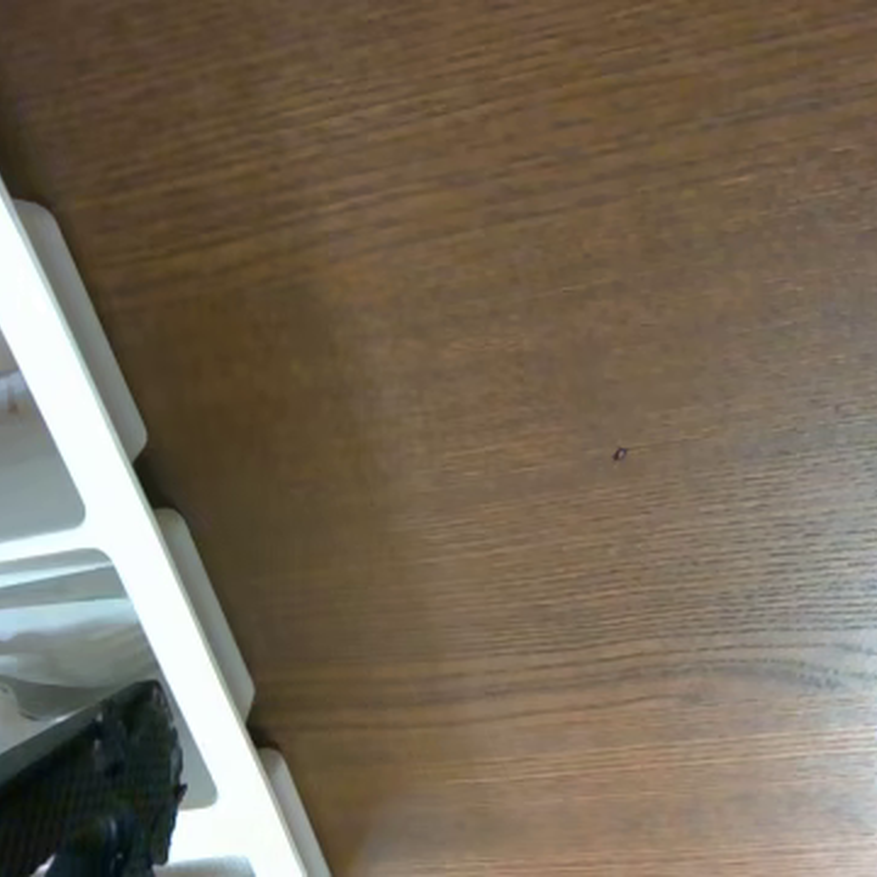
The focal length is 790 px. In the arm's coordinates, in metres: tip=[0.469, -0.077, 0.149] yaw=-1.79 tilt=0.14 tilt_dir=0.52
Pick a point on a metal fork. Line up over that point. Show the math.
Metal fork: pixel (45, 702)
Going straight down, the gripper lands at: (609, 386)
Gap right in the picture: about -0.211 m
Gap up in the picture: about -0.129 m
Picture right, in the arm's axes = (cos(yaw), sin(yaw)) = (cos(-1.79), sin(-1.79)) = (-0.217, -0.976)
Picture up, in the arm's axes = (-sin(yaw), cos(yaw)) = (0.976, -0.217)
Move = gap right * picture right + gap up * picture up = -0.211 * (-0.217, -0.976) + (-0.129) * (0.976, -0.217) = (-0.080, 0.234) m
Goal = tip + move = (0.469, -0.077) + (-0.080, 0.234) = (0.389, 0.157) m
Length of the move = sqrt((-0.080)^2 + 0.234^2) = 0.247 m
Lined up already (within 0.02 m)? 0.247 >= 0.02, so no
